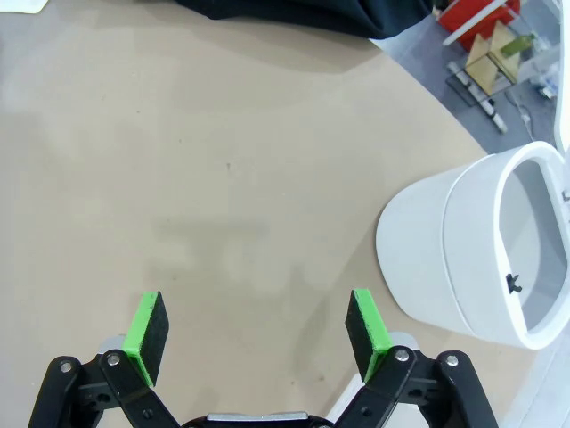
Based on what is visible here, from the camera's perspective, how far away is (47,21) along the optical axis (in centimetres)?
21.7

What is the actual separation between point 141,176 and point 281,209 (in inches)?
4.53

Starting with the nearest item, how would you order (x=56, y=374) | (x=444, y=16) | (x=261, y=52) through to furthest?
1. (x=56, y=374)
2. (x=261, y=52)
3. (x=444, y=16)

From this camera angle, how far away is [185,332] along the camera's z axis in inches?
9.18

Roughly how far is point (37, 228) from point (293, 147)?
0.23 m

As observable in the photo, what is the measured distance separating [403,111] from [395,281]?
0.17 m

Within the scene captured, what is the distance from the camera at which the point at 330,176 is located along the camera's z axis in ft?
0.90

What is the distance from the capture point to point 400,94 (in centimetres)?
30.1

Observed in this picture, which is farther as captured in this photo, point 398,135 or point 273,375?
point 398,135

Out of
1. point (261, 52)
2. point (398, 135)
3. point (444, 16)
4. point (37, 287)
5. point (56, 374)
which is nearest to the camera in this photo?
point (56, 374)

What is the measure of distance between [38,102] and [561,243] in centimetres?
46.1

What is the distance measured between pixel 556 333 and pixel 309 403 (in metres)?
0.21

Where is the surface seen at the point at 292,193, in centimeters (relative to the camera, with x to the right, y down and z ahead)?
(0.6, -2.4, 26.3)

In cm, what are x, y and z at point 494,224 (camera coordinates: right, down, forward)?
(11.2, 0.1, 14.8)

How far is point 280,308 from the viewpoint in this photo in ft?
0.83

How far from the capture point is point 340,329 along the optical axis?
26.3 centimetres

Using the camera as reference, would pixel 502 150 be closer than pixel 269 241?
No

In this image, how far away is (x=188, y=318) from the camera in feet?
0.77

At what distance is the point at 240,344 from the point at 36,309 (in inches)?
6.90

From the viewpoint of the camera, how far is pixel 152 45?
9.61 inches

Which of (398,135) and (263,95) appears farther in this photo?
(398,135)

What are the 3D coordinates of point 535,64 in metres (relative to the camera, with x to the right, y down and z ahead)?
(1.216, -0.764, 1.095)

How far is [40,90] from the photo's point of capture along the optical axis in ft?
0.71
